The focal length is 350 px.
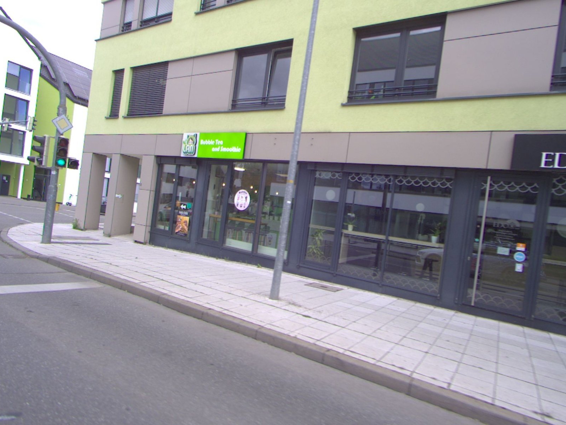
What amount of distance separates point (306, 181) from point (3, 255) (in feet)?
24.1

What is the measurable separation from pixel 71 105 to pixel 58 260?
36.9 m

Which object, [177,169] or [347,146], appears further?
[177,169]

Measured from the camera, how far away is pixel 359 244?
13.7m

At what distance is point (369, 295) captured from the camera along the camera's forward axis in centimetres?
792

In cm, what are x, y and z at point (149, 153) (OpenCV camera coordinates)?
(-493, -207, 1308)

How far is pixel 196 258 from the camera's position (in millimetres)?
10701

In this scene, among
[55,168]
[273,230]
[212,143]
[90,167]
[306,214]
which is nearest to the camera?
[306,214]

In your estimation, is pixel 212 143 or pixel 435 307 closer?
pixel 435 307

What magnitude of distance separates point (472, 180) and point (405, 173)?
137 centimetres

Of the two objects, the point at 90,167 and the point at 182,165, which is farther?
the point at 90,167

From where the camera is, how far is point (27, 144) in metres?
34.8

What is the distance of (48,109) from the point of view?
37513 mm

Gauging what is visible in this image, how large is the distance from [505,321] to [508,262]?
248 centimetres

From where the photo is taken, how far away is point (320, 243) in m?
9.52

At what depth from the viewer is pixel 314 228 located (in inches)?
408

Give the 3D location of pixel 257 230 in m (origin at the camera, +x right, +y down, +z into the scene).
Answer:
(-0.74, 0.51, 10.35)

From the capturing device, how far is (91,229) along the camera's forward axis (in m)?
15.4

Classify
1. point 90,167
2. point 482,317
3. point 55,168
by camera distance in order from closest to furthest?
point 482,317 < point 90,167 < point 55,168

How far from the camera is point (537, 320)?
6482mm

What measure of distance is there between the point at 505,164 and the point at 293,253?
5.36m

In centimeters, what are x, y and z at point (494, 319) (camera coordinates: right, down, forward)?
(428, 209, 690)

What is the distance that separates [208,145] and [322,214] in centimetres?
422
